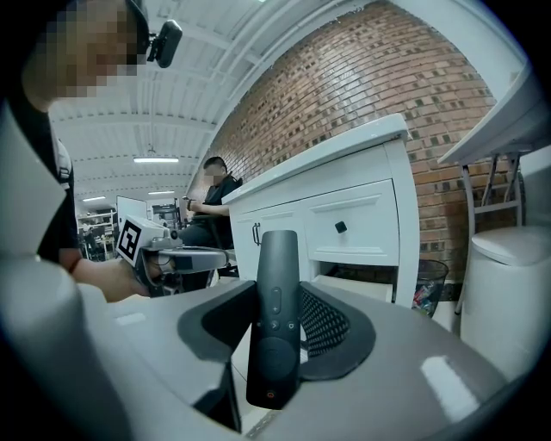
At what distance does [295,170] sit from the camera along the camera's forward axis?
42.1cm

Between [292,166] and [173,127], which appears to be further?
[173,127]

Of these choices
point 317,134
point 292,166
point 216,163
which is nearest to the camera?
point 292,166

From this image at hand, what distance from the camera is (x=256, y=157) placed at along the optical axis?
4.489 ft

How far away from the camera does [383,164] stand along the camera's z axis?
0.253 metres

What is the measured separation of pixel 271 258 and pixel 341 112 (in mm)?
1019

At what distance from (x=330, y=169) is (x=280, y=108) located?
3.673ft

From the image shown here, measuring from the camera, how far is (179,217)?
3.772 metres

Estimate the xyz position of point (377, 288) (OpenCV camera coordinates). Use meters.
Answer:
(0.310, 0.213, 0.311)

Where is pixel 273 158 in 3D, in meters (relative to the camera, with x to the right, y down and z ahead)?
(-0.029, -0.582, 1.173)

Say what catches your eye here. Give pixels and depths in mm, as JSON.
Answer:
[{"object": "remote", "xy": [274, 310], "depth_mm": 92}]

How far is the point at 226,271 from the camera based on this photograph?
1256 millimetres

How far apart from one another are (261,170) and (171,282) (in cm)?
130.4

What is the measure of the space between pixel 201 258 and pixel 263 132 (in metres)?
1.440

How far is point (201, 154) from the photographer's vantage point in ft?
10.364

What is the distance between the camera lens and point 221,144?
207.4 centimetres

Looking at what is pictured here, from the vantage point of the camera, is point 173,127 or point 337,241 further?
point 173,127

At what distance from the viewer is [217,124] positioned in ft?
7.366
